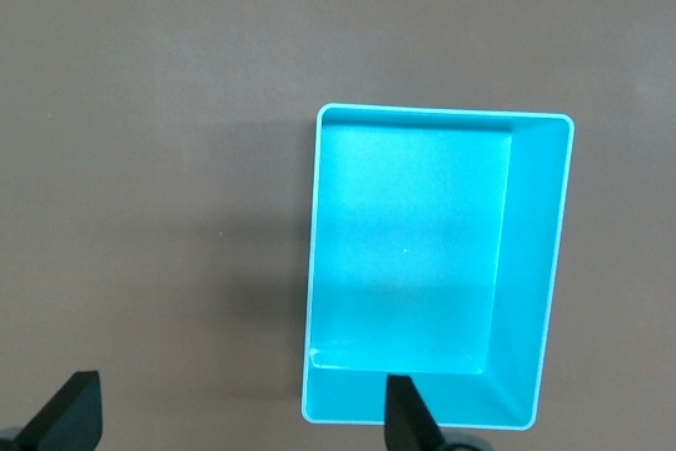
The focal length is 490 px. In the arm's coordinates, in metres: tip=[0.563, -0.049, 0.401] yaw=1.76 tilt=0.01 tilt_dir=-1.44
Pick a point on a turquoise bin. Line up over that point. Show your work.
Turquoise bin: pixel (440, 202)
Where the gripper would land: (271, 223)
Error right in the image ≈ 0.194 m
Error up in the image ≈ 0.023 m
Image right, in the arm's axes = (cos(yaw), sin(yaw)) = (cos(1.76), sin(1.76)) = (-0.188, 0.982)
Image up, in the arm's axes = (-sin(yaw), cos(yaw)) = (-0.982, -0.188)
Move = error right × image right + error up × image up = 0.194 × (-0.188, 0.982) + 0.023 × (-0.982, -0.188) = (-0.059, 0.186) m
Goal = tip + move = (0.563, -0.049) + (-0.059, 0.186) = (0.504, 0.137) m
Length of the move = √((-0.059)² + 0.186²) = 0.195 m
Lined up before moving (within 0.02 m)? 0.195 ≥ 0.02, so no
